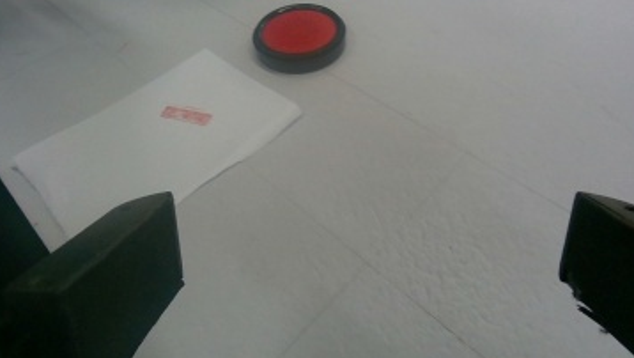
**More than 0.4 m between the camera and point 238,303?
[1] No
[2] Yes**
[1]

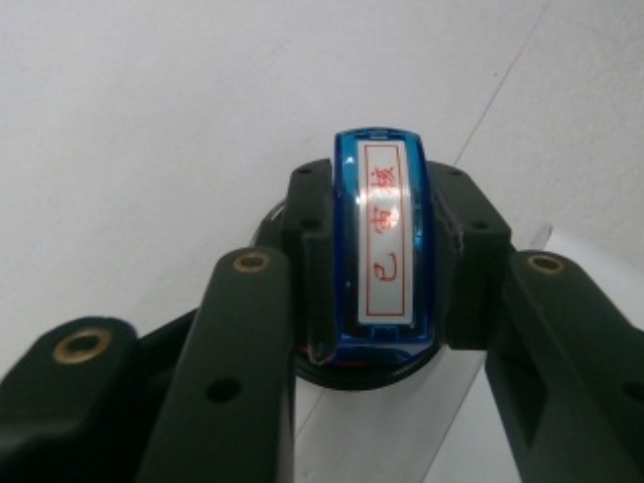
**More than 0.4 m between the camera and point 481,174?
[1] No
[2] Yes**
[1]

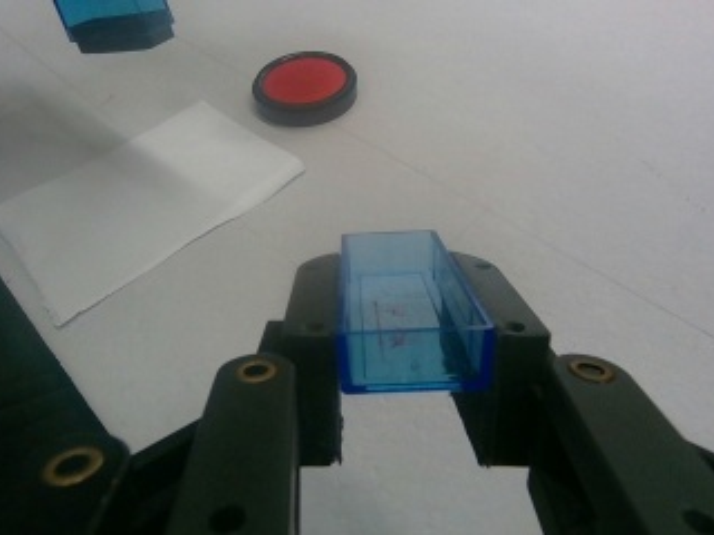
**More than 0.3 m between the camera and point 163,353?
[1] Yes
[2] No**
[2]

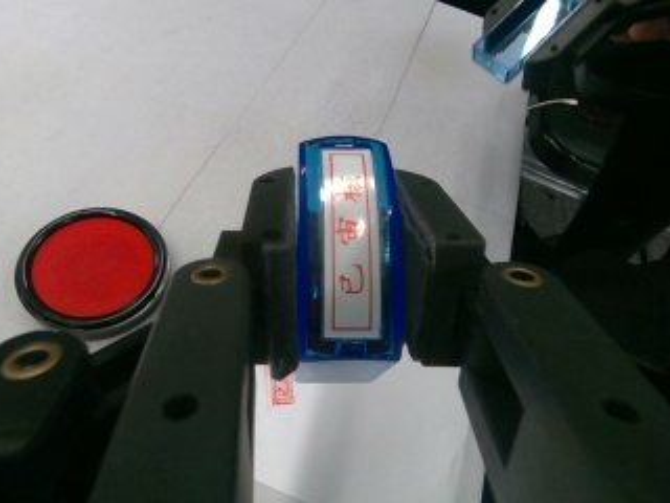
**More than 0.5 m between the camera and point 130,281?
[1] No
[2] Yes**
[1]

